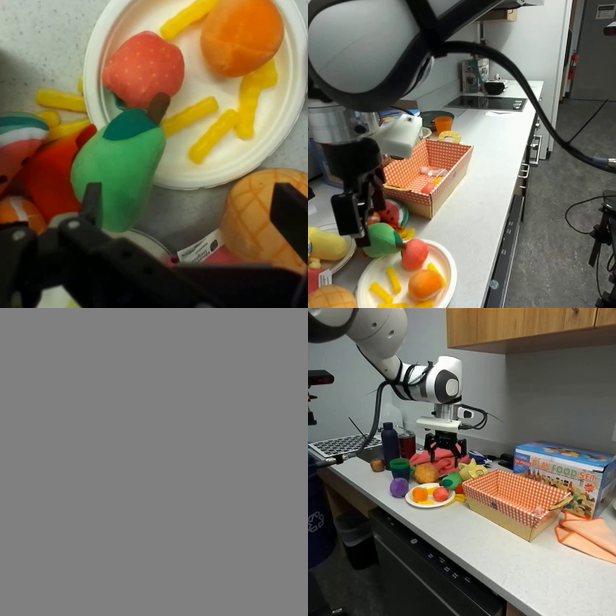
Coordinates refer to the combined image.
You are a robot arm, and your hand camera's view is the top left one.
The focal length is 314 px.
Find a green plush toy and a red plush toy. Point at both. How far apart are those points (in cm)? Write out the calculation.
Green plush toy: at (122, 158), depth ≈ 18.6 cm
Red plush toy: at (143, 70), depth ≈ 19.8 cm
Difference in the image plane ≈ 5.7 cm
Depth difference = 19.8 - 18.6 = 1.2 cm
Total distance = √(difference in the image plane² + depth difference²) = √(5.7² + 1.2²) = 5.8 cm
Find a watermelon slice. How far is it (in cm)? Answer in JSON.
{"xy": [7, 150], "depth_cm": 20.0}
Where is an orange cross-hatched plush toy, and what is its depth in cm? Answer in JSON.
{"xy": [259, 205], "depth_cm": 23.0}
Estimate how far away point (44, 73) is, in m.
0.245
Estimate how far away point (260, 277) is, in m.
0.091
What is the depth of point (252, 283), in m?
0.088
